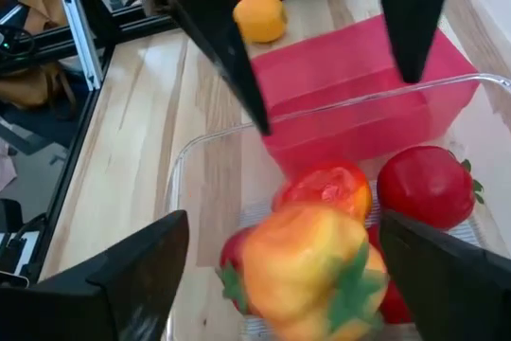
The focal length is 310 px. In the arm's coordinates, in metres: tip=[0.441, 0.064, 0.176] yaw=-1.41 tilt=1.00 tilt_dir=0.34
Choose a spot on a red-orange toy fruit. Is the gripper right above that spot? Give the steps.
Red-orange toy fruit: pixel (304, 260)
Where the gripper would land: (303, 269)
Offset right in the picture ≈ 0.001 m
Offset up in the picture ≈ 0.004 m
Picture right, in the arm's axes = (cos(yaw), sin(yaw)) = (cos(-1.41), sin(-1.41)) = (0.160, -0.987)
Picture up, in the arm's axes = (-sin(yaw), cos(yaw)) = (0.987, 0.160)
Move = offset right × picture right + offset up × picture up = 0.001 × (0.160, -0.987) + 0.004 × (0.987, 0.160) = (0.004, 0.000) m
Target = tip + move = (0.441, 0.064) + (0.004, 0.000) = (0.445, 0.064) m
Length of the move = √(0.004² + 0.000²) = 0.004 m
Lined up (within 0.02 m)? 0.004 < 0.02, so yes
